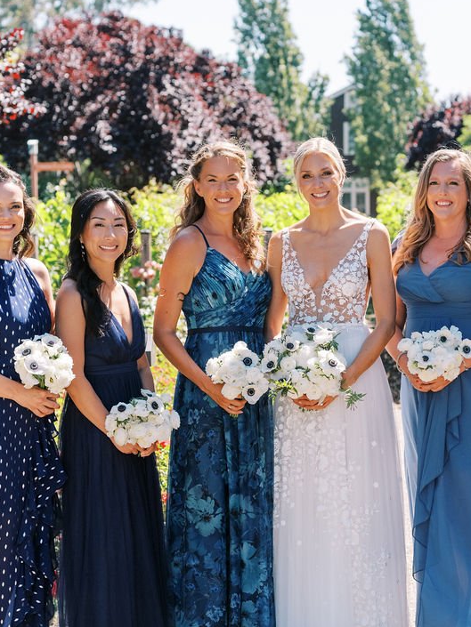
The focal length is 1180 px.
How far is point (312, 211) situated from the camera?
16.5 feet

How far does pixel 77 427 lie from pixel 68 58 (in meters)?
21.0

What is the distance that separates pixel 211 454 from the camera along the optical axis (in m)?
4.93

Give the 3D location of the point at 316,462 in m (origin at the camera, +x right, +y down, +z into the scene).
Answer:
(0.34, 0.62, 4.91)

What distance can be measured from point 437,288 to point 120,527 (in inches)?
64.0

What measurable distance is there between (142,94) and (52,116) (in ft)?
6.14

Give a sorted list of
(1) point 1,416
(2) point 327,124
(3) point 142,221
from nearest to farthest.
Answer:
(1) point 1,416
(3) point 142,221
(2) point 327,124

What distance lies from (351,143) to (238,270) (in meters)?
41.6

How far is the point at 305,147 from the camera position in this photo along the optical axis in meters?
4.88

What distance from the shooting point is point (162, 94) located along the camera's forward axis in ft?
77.7

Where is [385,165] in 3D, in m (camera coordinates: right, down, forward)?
(5.39, -5.33, 42.11)

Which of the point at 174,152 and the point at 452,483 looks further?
the point at 174,152

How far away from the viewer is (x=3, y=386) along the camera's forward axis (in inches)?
181

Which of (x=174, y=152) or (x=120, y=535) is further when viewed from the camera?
(x=174, y=152)

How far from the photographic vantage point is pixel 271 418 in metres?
5.05

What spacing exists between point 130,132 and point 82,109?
44.6 inches

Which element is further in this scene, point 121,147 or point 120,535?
point 121,147

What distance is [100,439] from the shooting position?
15.8 feet

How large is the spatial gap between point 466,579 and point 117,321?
5.79 feet

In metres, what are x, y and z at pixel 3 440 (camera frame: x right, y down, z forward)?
(-0.92, 0.50, 4.72)

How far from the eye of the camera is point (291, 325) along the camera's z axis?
193 inches

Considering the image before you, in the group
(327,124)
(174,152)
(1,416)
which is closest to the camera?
(1,416)

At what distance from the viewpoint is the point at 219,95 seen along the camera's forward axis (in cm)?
2879
